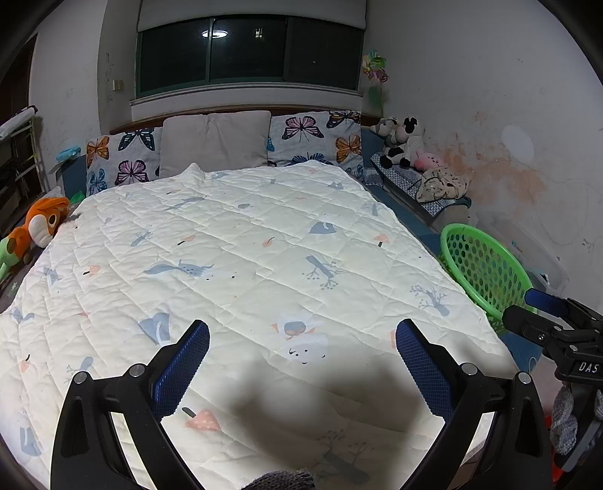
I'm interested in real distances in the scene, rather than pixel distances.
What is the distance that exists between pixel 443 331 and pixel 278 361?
7.56 inches

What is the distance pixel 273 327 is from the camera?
0.226 metres

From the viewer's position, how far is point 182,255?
11.71 inches

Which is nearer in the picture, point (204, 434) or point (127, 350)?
point (204, 434)

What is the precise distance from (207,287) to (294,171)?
427 millimetres

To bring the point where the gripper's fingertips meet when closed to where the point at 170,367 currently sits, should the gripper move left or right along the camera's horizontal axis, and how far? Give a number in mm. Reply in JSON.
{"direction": "left", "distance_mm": 47}

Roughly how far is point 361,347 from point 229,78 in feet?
7.029

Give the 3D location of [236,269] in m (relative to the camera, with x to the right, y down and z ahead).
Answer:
(-0.082, 0.016, 0.286)

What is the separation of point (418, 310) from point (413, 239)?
0.165m

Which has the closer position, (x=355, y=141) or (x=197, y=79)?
(x=355, y=141)

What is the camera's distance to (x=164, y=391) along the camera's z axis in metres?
0.060

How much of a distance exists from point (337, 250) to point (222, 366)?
220 mm

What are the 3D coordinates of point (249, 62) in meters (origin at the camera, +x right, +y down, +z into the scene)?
(-0.437, -1.643, 1.425)

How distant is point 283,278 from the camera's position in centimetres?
28.0

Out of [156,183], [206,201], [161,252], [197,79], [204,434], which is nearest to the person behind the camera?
[204,434]

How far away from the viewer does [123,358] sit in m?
0.169

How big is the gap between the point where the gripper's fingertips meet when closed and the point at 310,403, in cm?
9.6

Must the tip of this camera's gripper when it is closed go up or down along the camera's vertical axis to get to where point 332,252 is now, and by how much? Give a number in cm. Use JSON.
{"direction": "up", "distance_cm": 4.0}

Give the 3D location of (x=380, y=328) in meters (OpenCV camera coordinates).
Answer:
(0.086, 0.077, 0.232)

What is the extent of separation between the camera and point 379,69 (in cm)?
107.0

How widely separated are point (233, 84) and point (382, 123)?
1200 millimetres

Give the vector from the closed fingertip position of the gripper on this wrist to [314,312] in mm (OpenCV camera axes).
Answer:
(15, 25, 115)

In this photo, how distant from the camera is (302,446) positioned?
5.38 inches

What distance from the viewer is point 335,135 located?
1.131 m

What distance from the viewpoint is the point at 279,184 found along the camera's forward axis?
0.509 meters

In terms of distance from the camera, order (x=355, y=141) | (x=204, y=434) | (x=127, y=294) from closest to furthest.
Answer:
(x=204, y=434) < (x=127, y=294) < (x=355, y=141)
